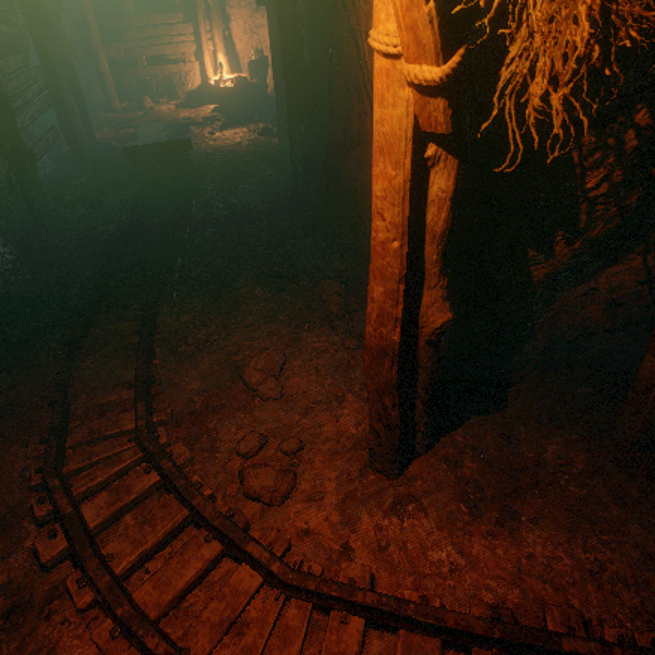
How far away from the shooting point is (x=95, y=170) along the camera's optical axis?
9101 millimetres

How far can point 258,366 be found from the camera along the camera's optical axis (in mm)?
4383

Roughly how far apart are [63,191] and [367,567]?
860cm

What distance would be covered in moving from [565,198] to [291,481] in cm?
275

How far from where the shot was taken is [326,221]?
633cm

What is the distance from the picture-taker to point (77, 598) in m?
3.10

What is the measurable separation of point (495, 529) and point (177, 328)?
358cm

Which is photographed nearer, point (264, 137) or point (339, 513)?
point (339, 513)

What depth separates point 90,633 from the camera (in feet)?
9.72

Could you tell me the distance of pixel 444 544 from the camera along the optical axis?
3.38 m

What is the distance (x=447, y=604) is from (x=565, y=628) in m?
0.64

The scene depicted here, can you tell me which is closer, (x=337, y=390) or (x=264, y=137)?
(x=337, y=390)

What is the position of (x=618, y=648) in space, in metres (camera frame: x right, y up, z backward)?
(1.52, -1.66, -2.77)

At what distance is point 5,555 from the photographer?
3473 millimetres

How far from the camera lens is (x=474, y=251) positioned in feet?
11.6

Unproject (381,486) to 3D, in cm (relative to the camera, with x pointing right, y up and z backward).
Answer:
(39, -115, -369)

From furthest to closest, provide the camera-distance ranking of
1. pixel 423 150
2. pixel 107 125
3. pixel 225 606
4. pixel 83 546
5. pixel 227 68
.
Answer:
pixel 227 68, pixel 107 125, pixel 83 546, pixel 225 606, pixel 423 150

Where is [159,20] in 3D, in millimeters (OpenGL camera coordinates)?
(-4765, 8725, -12621)

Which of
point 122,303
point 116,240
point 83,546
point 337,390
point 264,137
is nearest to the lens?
point 83,546

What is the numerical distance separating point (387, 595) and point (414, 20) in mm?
2980

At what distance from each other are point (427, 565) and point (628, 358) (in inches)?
107

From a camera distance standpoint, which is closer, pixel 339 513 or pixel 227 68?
pixel 339 513

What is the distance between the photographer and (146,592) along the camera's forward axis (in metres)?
3.11
